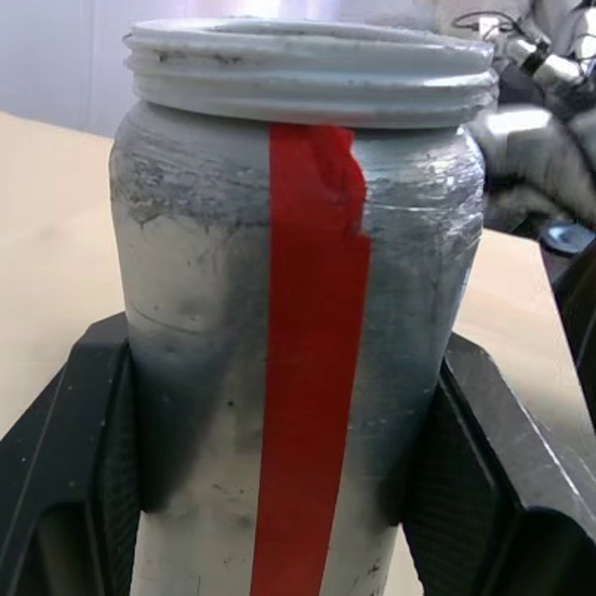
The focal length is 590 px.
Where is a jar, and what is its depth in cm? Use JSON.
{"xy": [297, 335], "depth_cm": 6.2}
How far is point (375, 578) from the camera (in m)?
0.086
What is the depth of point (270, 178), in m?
0.058
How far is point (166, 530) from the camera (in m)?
0.081
